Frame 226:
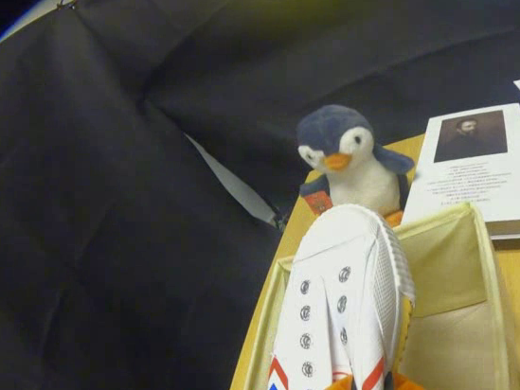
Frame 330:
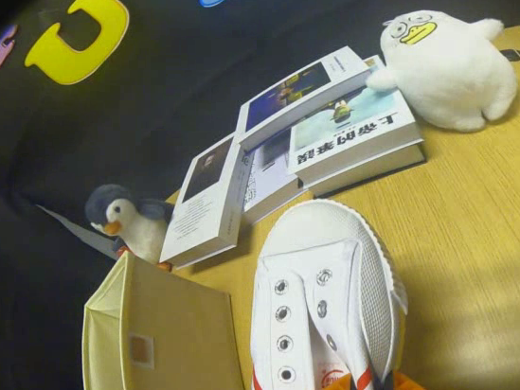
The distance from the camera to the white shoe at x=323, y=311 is 13.7 centimeters.
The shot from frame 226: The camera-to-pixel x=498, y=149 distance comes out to 32.5 centimeters.
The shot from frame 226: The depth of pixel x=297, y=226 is 65.6 centimeters.
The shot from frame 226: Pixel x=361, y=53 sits 61.2 centimeters from the camera.
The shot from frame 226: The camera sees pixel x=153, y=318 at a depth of 75.6 centimeters.
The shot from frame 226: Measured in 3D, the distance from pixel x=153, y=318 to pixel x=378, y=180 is 69.9 centimeters.
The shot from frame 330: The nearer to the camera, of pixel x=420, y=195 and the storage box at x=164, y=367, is the storage box at x=164, y=367.
